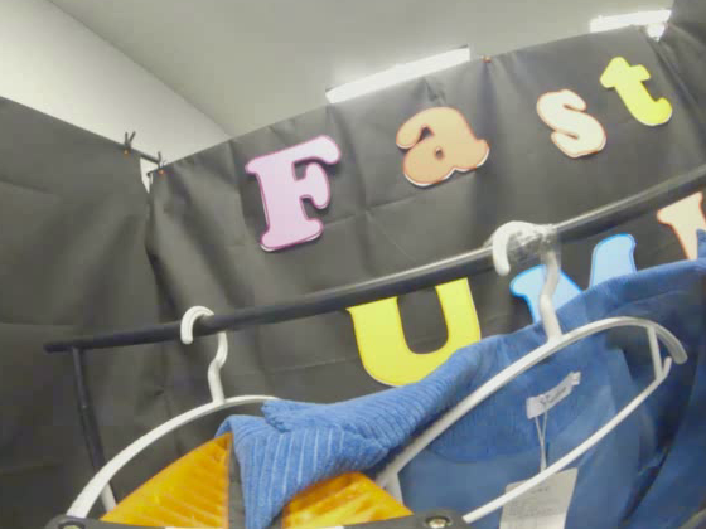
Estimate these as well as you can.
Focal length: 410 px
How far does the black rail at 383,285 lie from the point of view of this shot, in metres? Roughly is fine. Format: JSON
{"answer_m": 0.29}
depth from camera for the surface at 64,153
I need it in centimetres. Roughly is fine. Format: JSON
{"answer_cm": 91}
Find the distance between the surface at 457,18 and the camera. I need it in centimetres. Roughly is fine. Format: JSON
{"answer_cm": 194}
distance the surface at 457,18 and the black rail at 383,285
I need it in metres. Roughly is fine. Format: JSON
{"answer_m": 2.42}
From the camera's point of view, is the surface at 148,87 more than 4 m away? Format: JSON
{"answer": false}
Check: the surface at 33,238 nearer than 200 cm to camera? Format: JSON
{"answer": true}
